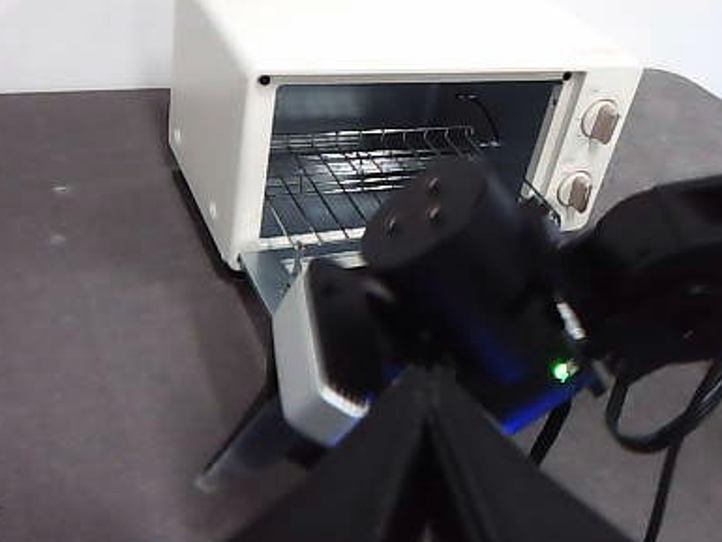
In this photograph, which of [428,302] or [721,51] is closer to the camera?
[428,302]

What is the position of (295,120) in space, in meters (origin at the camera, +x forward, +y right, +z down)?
(0.831, -0.064, -0.147)

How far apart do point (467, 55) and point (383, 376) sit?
0.39 meters

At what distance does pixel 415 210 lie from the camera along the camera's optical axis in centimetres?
35.2

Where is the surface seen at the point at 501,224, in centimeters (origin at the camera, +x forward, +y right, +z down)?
(33.4, 5.6, -1.9)

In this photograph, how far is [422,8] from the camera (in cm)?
73.4

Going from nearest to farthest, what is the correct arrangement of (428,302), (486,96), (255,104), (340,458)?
(340,458)
(428,302)
(255,104)
(486,96)

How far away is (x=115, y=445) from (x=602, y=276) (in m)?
0.35

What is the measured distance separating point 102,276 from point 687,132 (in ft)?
2.62

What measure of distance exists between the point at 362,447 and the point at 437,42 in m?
0.61

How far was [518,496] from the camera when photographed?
90 millimetres

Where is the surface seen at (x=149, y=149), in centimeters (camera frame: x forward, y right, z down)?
(85.5, -20.9, -12.1)

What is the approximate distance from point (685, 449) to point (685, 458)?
0.01 meters

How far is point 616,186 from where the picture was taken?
3.153ft

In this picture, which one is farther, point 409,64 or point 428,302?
point 409,64

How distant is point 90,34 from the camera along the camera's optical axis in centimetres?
90.1

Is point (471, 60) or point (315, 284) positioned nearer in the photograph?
point (315, 284)

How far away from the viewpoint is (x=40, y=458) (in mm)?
549

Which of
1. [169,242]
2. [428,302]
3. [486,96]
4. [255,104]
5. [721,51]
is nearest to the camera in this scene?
[428,302]

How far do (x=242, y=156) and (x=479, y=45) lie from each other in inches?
8.45

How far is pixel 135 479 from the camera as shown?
1.800 feet

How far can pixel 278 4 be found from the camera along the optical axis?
0.68m

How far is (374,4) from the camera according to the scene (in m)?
0.72
